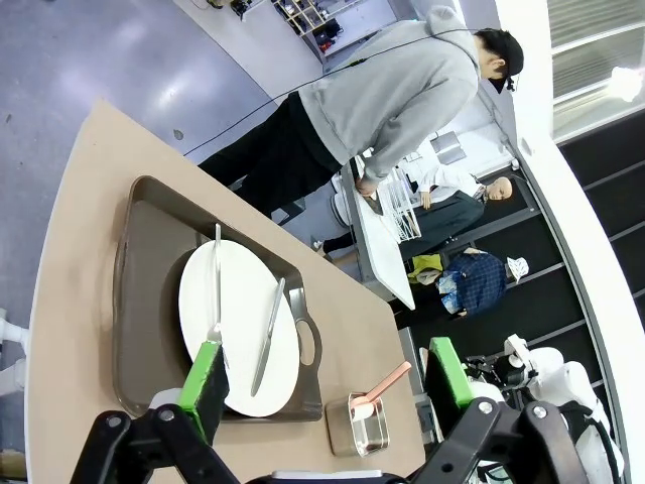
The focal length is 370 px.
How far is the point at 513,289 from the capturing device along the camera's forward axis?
4.029 m

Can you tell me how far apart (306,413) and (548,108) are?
175.40 inches

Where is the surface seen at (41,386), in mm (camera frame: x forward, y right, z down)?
(230, -239, 119)

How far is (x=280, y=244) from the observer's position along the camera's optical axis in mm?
730

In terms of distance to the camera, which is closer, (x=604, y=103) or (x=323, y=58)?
(x=604, y=103)

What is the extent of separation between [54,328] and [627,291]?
14.786ft

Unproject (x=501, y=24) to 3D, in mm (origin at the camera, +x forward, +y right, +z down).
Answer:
(2541, 1591, -1974)

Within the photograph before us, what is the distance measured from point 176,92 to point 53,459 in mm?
2178

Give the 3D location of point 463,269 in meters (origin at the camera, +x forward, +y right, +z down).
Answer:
(3.126, 1.271, 0.199)

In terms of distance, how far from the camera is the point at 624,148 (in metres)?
3.322

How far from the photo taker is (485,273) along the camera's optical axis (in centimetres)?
299.6

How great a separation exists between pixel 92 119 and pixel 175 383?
0.342 m

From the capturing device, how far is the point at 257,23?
12.108ft

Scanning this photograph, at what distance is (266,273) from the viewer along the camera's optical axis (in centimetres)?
59.8

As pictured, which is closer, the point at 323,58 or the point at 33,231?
the point at 33,231

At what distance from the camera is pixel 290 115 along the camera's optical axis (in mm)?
1120

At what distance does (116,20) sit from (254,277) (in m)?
2.000

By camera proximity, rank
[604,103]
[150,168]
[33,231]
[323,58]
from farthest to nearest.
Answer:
[323,58] → [604,103] → [33,231] → [150,168]

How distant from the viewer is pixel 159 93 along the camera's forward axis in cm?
180.5

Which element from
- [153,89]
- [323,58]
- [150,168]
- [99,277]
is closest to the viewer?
[99,277]

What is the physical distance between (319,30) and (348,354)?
5310 millimetres

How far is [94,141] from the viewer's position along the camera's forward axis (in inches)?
14.86

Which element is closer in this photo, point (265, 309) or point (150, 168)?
point (150, 168)
